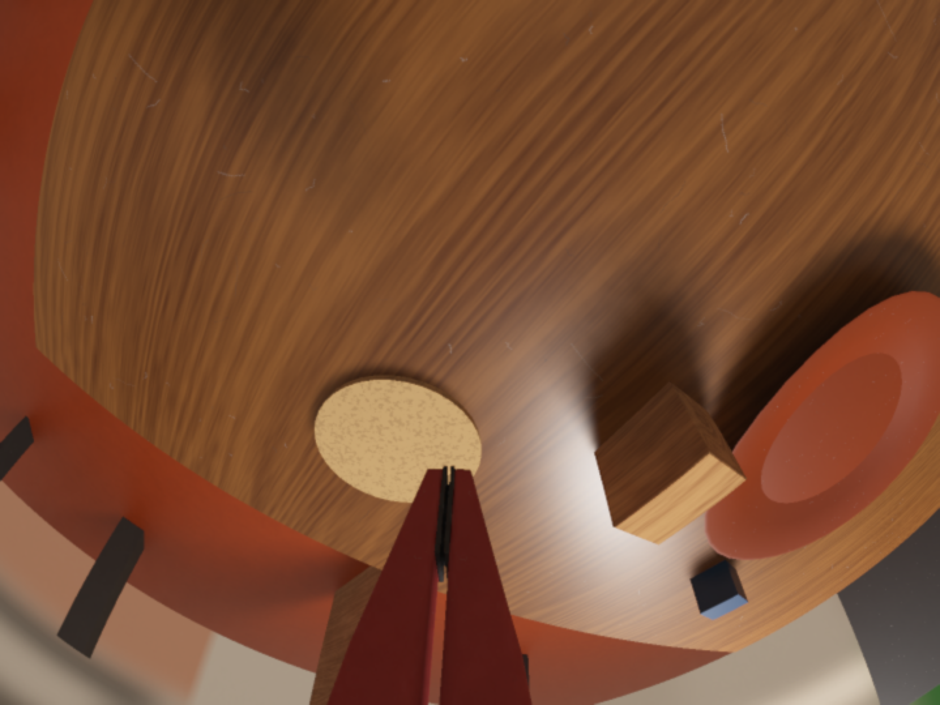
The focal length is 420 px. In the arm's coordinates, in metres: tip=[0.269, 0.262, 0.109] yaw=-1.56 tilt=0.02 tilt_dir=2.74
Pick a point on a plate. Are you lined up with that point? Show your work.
Plate: at (834, 432)
Going straight down, the gripper lands at: (460, 368)
Error right in the picture ≈ 0.250 m
Error up in the picture ≈ -0.052 m
Picture right, in the arm's axes = (cos(yaw), sin(yaw)) = (cos(-1.56), sin(-1.56)) = (0.011, -1.000)
Picture up, in the arm's axes = (-sin(yaw), cos(yaw)) = (1.000, 0.011)
Move = error right × picture right + error up × picture up = 0.250 × (0.011, -1.000) + (-0.052) × (1.000, 0.011) = (-0.049, -0.251) m
New position = tip + move = (0.269, 0.262) + (-0.049, -0.251) = (0.220, 0.011) m
Length of the move = √((-0.049)² + (-0.251)²) = 0.256 m
Lined up (within 0.02 m)? 0.256 ≥ 0.02, so no
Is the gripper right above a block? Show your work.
Block: at (665, 468)
Going straight down, the gripper lands at: (460, 368)
Error right in the picture ≈ 0.090 m
Error up in the picture ≈ -0.024 m
Picture right, in the arm's axes = (cos(yaw), sin(yaw)) = (cos(-1.56), sin(-1.56)) = (0.011, -1.000)
Picture up, in the arm's axes = (-sin(yaw), cos(yaw)) = (1.000, 0.011)
Move = error right × picture right + error up × picture up = 0.090 × (0.011, -1.000) + (-0.024) × (1.000, 0.011) = (-0.023, -0.090) m
New position = tip + move = (0.269, 0.262) + (-0.023, -0.090) = (0.246, 0.172) m
Length of the move = √((-0.023)² + (-0.090)²) = 0.093 m
Lined up (within 0.02 m)? 0.093 ≥ 0.02, so no
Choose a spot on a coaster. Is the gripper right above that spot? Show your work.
Coaster: at (394, 435)
Going straight down, the gripper lands at: (460, 368)
Error right in the picture ≈ -0.033 m
Error up in the picture ≈ -0.038 m
Picture right, in the arm's axes = (cos(yaw), sin(yaw)) = (cos(-1.56), sin(-1.56)) = (0.011, -1.000)
Picture up, in the arm's axes = (-sin(yaw), cos(yaw)) = (1.000, 0.011)
Move = error right × picture right + error up × picture up = -0.033 × (0.011, -1.000) + (-0.038) × (1.000, 0.011) = (-0.038, 0.033) m
New position = tip + move = (0.269, 0.262) + (-0.038, 0.033) = (0.231, 0.295) m
Length of the move = √((-0.038)² + 0.033²) = 0.050 m
Lined up (within 0.02 m)? 0.050 ≥ 0.02, so no
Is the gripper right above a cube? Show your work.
Cube: at (718, 590)
Going straight down, the gripper lands at: (460, 368)
Error right in the picture ≈ 0.212 m
Error up in the picture ≈ -0.211 m
Picture right, in the arm's axes = (cos(yaw), sin(yaw)) = (cos(-1.56), sin(-1.56)) = (0.011, -1.000)
Picture up, in the arm's axes = (-sin(yaw), cos(yaw)) = (1.000, 0.011)
Move = error right × picture right + error up × picture up = 0.212 × (0.011, -1.000) + (-0.211) × (1.000, 0.011) = (-0.209, -0.214) m
New position = tip + move = (0.269, 0.262) + (-0.209, -0.214) = (0.060, 0.048) m
Length of the move = √((-0.209)² + (-0.214)²) = 0.299 m
Lined up (within 0.02 m)? 0.299 ≥ 0.02, so no
